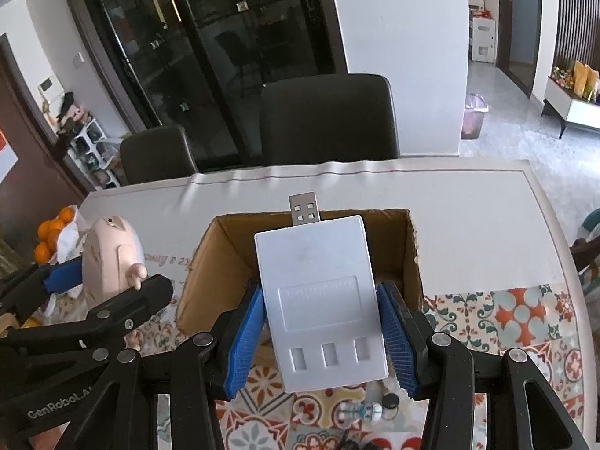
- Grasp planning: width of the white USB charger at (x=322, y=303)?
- The true width of the white USB charger at (x=322, y=303) is 46 millimetres.
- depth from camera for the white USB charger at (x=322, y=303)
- From where the picture was taken, the white USB charger at (x=322, y=303) is about 106 millimetres away.
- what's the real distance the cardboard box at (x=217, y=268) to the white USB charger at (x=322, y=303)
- Measured point to point, the cardboard box at (x=217, y=268) and the white USB charger at (x=322, y=303) are 237 millimetres apart.
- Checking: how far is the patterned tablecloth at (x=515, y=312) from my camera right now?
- The depth of the patterned tablecloth at (x=515, y=312) is 290 millimetres.
